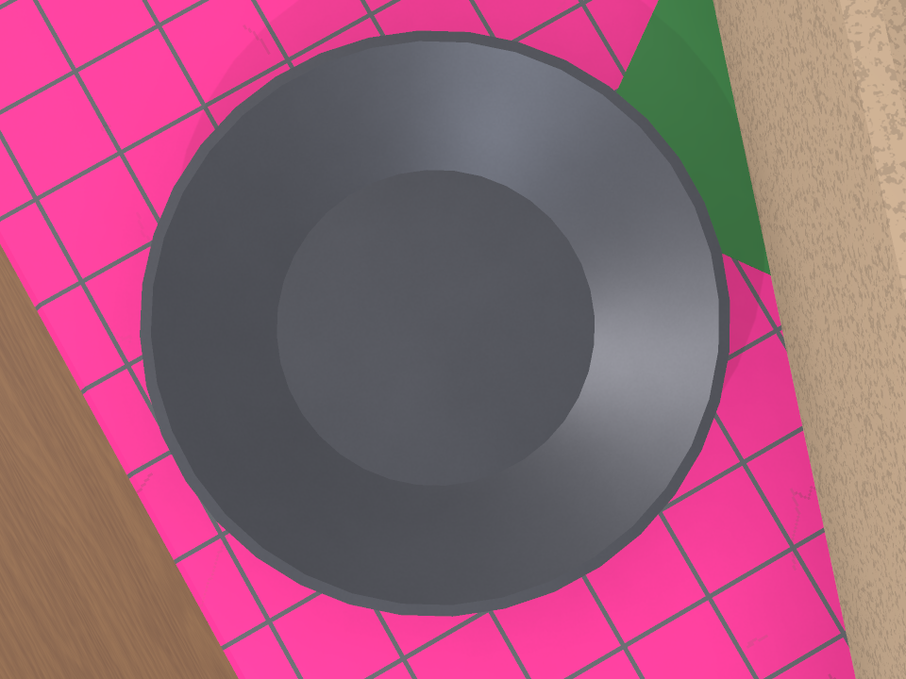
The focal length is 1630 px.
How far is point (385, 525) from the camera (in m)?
0.446
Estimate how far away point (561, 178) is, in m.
0.458
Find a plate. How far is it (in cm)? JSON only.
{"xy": [435, 323], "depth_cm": 45.8}
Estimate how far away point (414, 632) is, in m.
0.453
